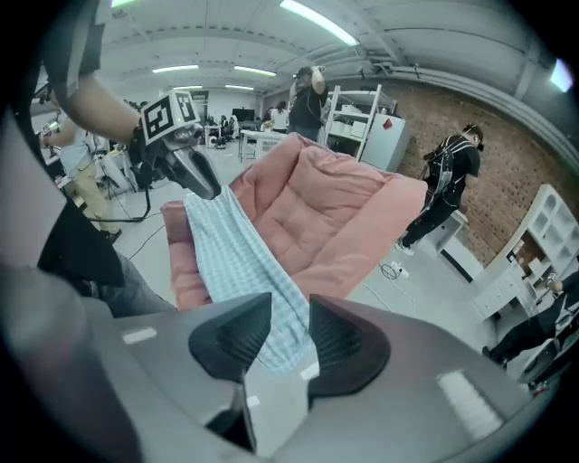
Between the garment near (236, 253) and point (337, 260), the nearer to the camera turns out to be point (337, 260).
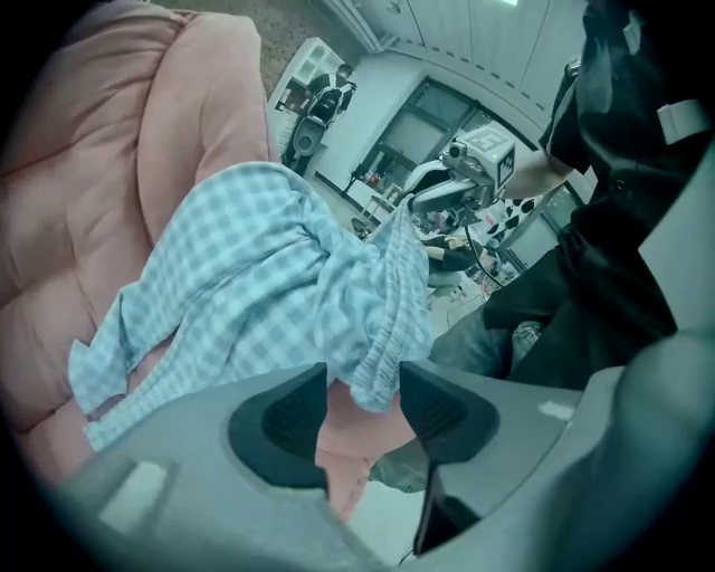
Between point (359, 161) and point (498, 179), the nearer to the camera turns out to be point (498, 179).
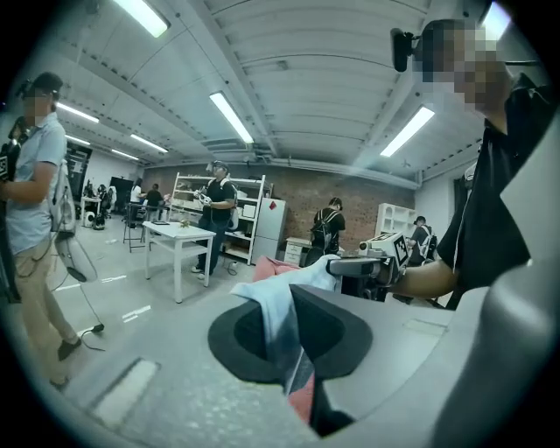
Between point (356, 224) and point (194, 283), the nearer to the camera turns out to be point (194, 283).
